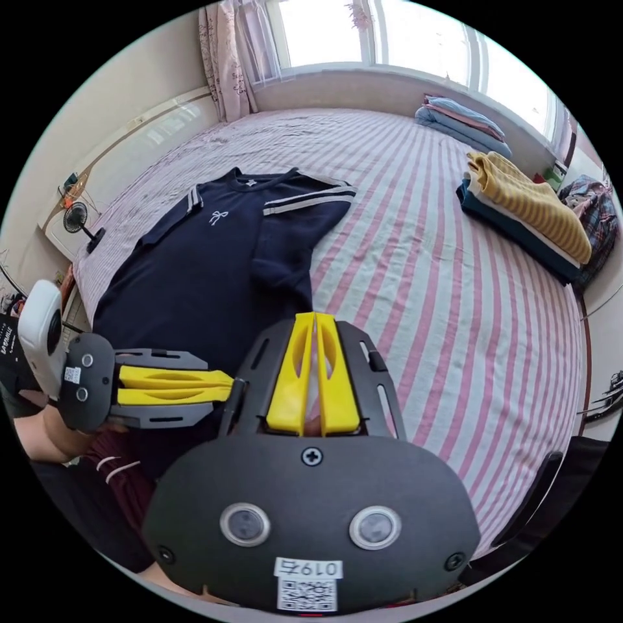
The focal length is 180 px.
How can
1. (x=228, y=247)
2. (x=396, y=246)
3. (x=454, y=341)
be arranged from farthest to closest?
(x=228, y=247) → (x=396, y=246) → (x=454, y=341)

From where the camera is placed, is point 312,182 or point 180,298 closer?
point 180,298

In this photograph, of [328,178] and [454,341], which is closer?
[454,341]

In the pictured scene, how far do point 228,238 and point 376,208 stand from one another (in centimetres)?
33.8

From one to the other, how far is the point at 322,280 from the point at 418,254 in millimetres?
188

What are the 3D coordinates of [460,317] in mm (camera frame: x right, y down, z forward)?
(232, 0, 234)

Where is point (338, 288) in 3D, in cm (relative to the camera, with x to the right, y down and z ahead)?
(3.9, -4.5, 28.4)

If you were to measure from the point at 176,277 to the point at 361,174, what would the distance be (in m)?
0.558

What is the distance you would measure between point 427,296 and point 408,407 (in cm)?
17.0

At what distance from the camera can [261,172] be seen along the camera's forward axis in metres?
0.490

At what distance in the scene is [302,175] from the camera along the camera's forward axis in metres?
0.406

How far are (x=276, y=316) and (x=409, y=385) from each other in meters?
0.214

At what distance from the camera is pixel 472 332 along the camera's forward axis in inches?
8.67

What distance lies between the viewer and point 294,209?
357mm

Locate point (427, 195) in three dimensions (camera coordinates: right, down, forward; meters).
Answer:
(0.304, -0.323, 0.364)

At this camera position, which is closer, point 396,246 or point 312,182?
point 396,246

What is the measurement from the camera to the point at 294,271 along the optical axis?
0.887ft

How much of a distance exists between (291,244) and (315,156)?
484mm

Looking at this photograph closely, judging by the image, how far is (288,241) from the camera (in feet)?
1.044

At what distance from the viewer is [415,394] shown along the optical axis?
203 millimetres

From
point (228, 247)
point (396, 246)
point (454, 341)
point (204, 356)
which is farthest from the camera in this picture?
point (228, 247)

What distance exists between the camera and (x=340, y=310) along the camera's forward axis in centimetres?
27.0

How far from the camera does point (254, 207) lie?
39.1 centimetres
